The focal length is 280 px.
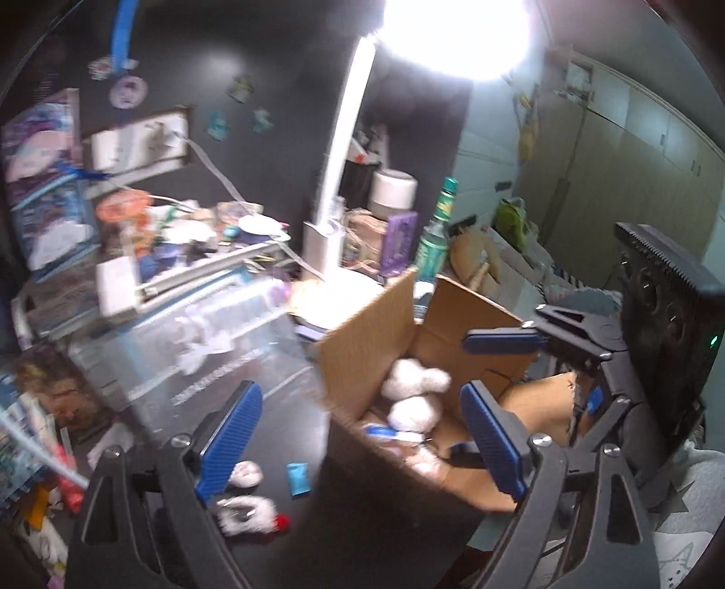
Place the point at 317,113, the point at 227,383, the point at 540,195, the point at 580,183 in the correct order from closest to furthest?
the point at 227,383 → the point at 317,113 → the point at 580,183 → the point at 540,195

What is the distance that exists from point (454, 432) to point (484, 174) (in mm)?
1090

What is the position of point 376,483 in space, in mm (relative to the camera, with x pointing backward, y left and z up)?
(-231, -15, -172)

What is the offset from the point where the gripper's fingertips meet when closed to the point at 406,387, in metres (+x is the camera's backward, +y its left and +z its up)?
(-0.175, -0.052, -0.058)

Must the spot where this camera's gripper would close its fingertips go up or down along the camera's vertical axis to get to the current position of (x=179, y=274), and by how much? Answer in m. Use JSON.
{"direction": "up", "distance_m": 0.070}

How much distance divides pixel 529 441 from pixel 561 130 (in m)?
2.782

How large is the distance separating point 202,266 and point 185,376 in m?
0.125

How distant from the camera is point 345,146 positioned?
35.5 centimetres

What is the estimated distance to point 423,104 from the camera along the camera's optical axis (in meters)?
0.457

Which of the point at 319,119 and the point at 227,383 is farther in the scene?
the point at 319,119

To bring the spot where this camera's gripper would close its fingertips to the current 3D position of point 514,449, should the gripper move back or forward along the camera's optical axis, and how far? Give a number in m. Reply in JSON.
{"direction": "back", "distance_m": 0.058}

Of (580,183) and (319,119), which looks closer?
(319,119)

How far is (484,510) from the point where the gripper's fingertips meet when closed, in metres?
0.105

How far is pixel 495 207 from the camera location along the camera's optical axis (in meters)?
1.327

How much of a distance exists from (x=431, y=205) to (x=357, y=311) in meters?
0.442

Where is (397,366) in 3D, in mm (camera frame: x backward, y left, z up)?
(-324, -43, -72)

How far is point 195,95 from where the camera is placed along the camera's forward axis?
0.267 metres

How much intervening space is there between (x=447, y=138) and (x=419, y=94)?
0.120 m

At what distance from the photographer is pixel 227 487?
9.12 inches

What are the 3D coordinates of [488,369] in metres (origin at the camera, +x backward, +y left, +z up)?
(-0.281, -0.141, -0.070)

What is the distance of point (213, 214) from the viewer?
344mm

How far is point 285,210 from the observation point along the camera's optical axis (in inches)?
20.90

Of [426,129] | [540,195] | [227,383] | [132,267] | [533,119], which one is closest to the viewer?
[132,267]

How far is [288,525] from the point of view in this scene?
21.5 centimetres

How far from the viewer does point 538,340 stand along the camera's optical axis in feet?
0.551

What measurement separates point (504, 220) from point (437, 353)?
1.337 m

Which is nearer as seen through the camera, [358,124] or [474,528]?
[474,528]
